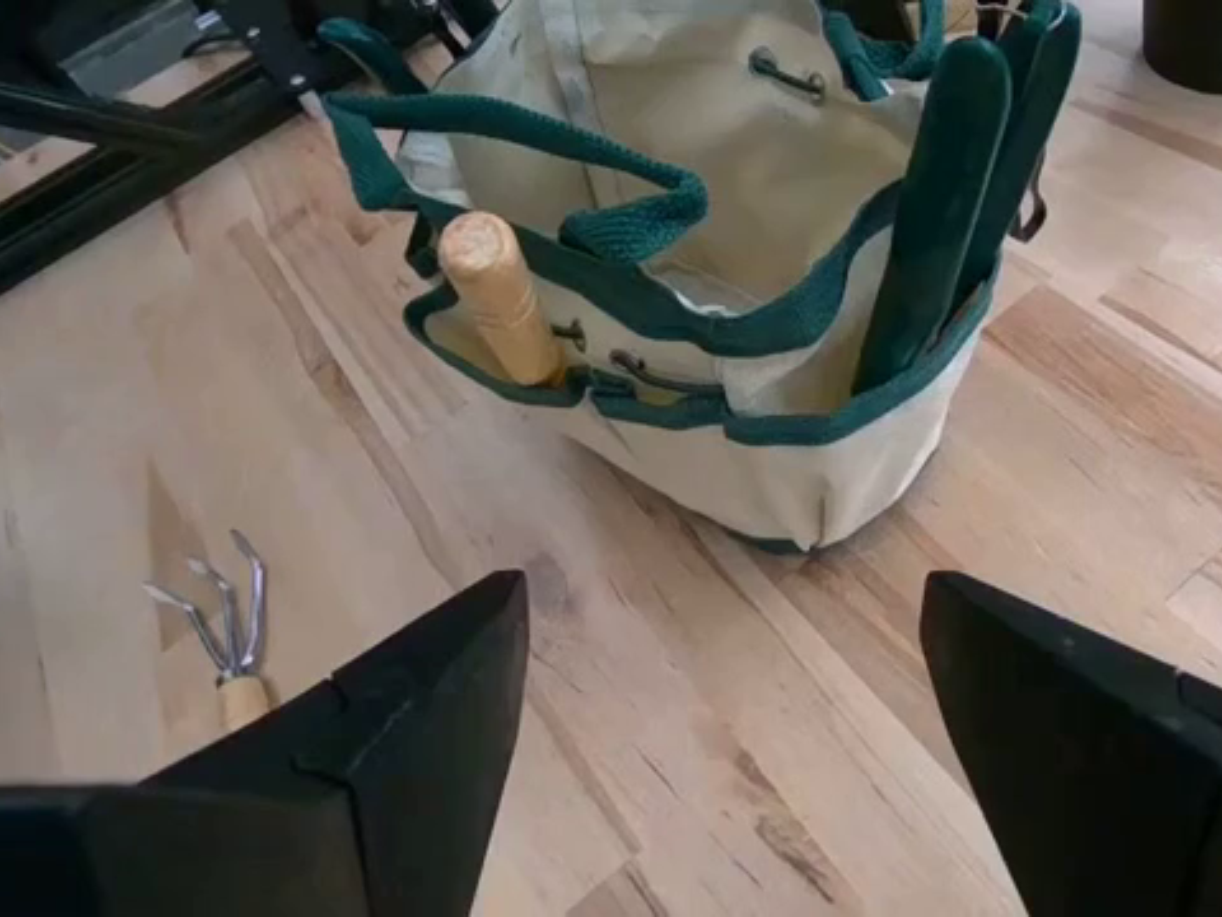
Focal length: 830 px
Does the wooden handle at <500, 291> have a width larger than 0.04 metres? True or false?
false
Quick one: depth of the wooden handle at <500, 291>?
The camera is 7.9 inches from the wooden handle at <500, 291>.
